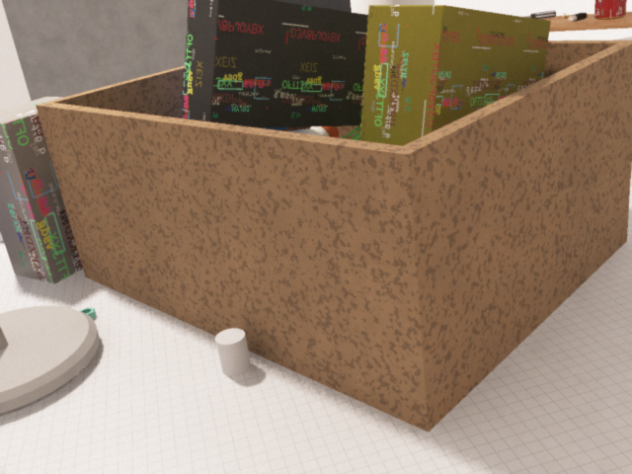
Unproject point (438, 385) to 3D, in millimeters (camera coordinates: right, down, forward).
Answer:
(72, 87, 400)

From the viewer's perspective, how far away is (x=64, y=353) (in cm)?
50.2

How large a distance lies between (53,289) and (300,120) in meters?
0.291

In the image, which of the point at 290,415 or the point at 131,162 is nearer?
the point at 290,415

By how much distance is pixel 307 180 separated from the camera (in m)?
0.391

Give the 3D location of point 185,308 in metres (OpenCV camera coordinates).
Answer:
(-0.105, 0.058, 0.550)

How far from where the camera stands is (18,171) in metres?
0.615

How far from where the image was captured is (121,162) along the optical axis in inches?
20.93

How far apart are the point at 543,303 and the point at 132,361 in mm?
304

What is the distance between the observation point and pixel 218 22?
0.477 m

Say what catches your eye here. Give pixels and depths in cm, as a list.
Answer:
- box (442,66): 43.4 cm

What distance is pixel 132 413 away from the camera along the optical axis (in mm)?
455

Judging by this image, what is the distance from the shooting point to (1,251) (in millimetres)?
759

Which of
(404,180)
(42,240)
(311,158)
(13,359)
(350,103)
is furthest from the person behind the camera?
(42,240)

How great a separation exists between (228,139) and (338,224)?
0.095 meters

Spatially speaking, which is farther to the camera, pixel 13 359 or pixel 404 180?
pixel 13 359

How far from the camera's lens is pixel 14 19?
2.533 meters

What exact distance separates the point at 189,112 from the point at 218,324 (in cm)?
16.2
